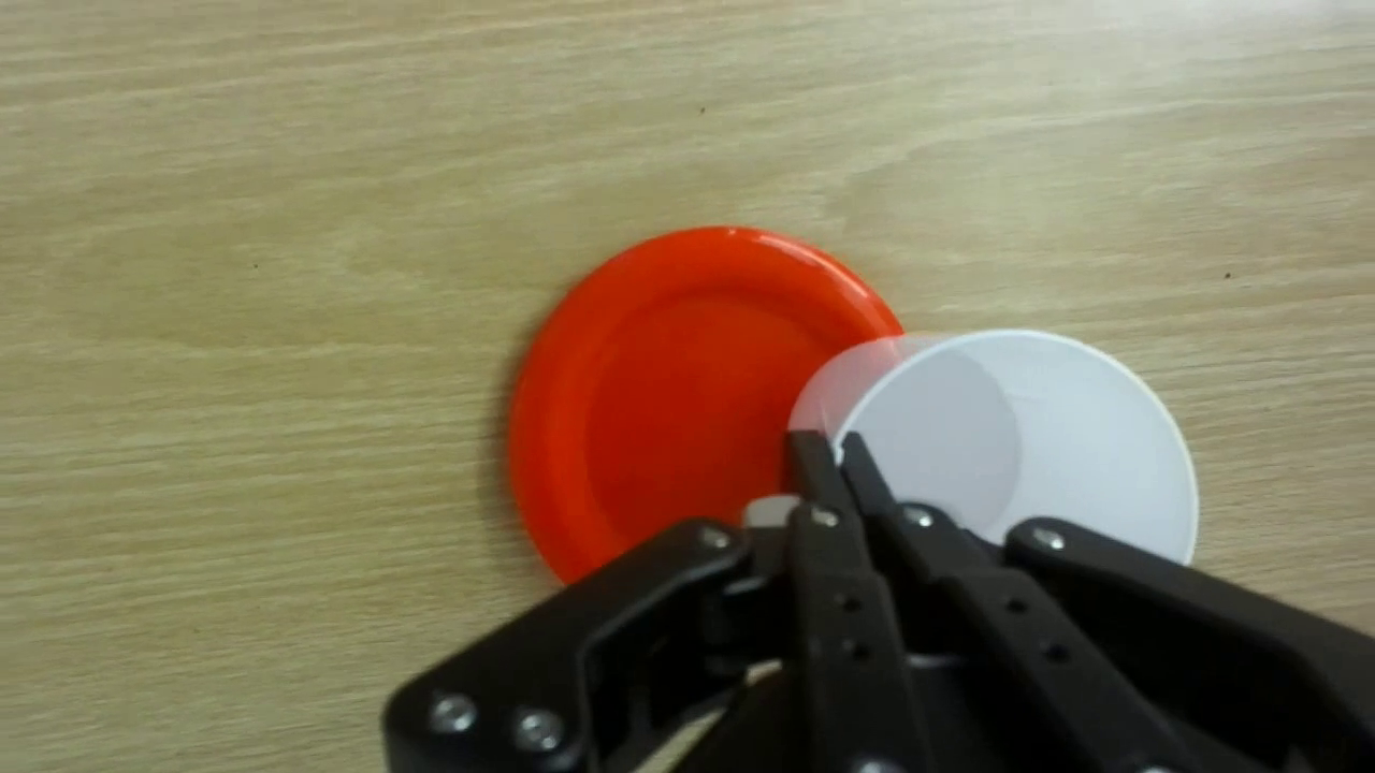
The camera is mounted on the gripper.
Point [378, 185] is 0mm above the tabletop.
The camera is 253mm above the tabletop.
